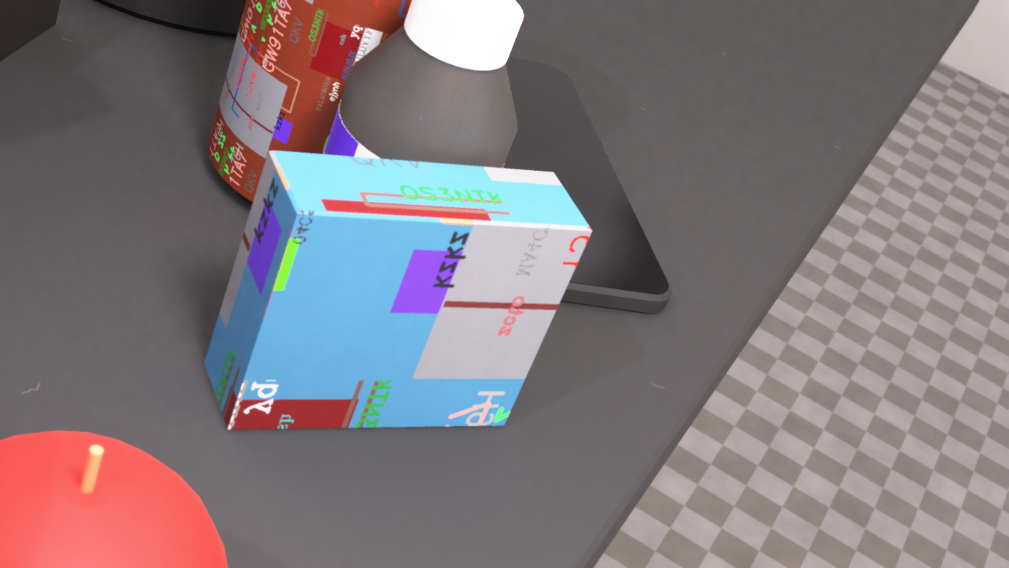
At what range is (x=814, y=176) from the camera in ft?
2.169

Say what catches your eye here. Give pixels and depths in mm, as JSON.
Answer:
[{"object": "box", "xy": [390, 293], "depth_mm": 403}]

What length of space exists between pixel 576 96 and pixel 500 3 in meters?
0.200

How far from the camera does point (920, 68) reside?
0.807 m

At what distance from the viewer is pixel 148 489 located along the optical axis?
0.303 metres

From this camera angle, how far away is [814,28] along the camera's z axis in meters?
0.801

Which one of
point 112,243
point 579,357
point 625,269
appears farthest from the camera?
point 625,269

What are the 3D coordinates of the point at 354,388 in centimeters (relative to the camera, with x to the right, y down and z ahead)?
(-4.0, 2.8, 42.1)

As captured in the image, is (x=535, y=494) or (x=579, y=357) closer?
(x=535, y=494)

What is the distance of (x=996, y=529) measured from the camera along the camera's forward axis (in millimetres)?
2035

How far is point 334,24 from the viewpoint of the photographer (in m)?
0.455

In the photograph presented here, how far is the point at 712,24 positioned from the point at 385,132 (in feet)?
1.218

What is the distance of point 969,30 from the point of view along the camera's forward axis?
3.320m

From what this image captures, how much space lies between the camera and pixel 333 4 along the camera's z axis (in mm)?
452

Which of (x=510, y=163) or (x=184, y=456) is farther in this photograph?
(x=510, y=163)

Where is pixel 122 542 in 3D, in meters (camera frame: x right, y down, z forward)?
(-0.071, 0.048, 0.290)

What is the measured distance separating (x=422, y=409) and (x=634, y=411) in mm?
78

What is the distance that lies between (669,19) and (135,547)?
0.508 m
